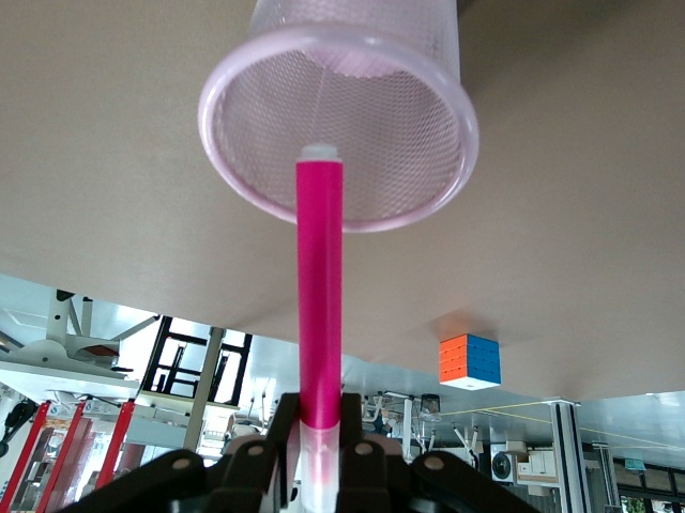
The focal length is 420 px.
Okay, the pale pink cup @ (352, 128) versus the pink marker @ (318, 299): which one's closer to the camera? Reply in plain English.

For the pale pink cup @ (352, 128) versus the pink marker @ (318, 299), closer to the camera is the pink marker.

From the camera's point of view, is the colour cube @ (469, 361) or the point at (475, 199) farther away? Reply in plain English.

From the camera's viewpoint, the farther of the point at (475, 199) and the colour cube @ (469, 361) is the colour cube @ (469, 361).

what is distance of the point at (501, 187) to the camera
Report lengths in centimeters. Round it. Reply in plain English.

The point at (501, 187) lies at roughly 28 cm from the camera.

between the point at (185, 117) and the point at (124, 297) which is further from camera
Reply in plain English.

Ranking the point at (185, 117) and the point at (124, 297) by depth, the farther comes out as the point at (124, 297).

